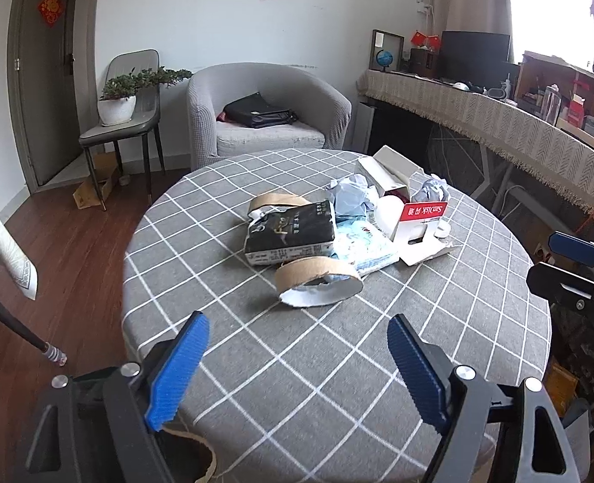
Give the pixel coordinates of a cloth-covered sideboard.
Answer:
(518,128)

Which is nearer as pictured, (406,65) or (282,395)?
(282,395)

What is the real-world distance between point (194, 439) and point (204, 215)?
0.712 feet

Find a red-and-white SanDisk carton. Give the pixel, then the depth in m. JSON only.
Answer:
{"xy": [419, 225], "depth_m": 0.250}

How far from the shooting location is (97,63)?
103.2cm

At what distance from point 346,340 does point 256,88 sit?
1523 mm

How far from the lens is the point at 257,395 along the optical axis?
0.445ft

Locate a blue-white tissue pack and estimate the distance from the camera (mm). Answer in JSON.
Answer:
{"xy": [366, 247], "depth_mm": 222}

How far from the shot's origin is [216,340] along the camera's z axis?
0.162 m

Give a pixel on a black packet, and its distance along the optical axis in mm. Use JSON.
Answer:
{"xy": [289, 234], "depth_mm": 208}

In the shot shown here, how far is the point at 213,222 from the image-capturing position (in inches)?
10.47

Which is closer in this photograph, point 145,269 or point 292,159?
point 145,269

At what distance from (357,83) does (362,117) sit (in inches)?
10.41

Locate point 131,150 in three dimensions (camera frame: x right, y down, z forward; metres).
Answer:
(-1.065, -0.591, 1.437)

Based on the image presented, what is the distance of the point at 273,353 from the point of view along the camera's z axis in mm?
159

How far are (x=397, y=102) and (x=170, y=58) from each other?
51.61 inches

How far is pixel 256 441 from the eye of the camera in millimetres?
112

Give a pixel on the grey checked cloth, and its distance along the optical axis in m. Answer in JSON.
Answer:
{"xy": [298, 392], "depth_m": 0.139}

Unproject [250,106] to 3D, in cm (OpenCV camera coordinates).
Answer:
(-23.3, -68.2, 123.5)

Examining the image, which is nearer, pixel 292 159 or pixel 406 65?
pixel 292 159

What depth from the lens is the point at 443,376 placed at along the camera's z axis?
0.218ft

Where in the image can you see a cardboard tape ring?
[318,280]

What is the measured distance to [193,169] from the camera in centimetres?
108.7
